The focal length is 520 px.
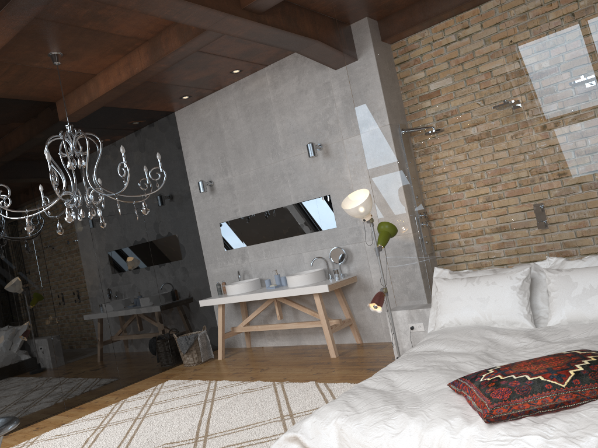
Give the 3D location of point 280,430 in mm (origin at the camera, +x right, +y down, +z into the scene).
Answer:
(-127, 1426, 3567)

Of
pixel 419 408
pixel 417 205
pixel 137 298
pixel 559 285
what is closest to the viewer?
pixel 419 408

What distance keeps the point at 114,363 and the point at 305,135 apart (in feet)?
11.2

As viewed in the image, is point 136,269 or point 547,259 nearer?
point 547,259

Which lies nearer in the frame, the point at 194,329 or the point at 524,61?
the point at 524,61

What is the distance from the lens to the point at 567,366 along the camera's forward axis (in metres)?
2.21

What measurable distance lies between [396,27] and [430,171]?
1271 mm

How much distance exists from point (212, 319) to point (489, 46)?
16.1 feet

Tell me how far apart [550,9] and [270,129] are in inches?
131

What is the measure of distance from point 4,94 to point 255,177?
9.34 ft

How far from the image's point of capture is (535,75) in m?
3.82

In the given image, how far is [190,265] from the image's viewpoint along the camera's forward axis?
700 cm

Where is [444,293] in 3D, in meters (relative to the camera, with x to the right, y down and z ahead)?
(1.08, 0.52, 3.83)

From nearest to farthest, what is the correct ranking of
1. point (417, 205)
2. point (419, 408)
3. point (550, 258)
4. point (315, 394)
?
point (419, 408)
point (550, 258)
point (315, 394)
point (417, 205)

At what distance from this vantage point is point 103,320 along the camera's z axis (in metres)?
5.90

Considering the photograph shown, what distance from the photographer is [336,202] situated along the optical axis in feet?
18.9

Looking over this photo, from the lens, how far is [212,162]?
690 cm

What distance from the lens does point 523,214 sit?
3967 millimetres

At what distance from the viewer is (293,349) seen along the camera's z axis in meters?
6.17

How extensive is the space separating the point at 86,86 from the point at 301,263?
10.1ft

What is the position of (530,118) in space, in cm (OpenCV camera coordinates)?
(173, -79, 387)

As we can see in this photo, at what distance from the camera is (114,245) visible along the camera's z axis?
6.18 meters

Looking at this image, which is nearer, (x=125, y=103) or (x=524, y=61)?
(x=524, y=61)
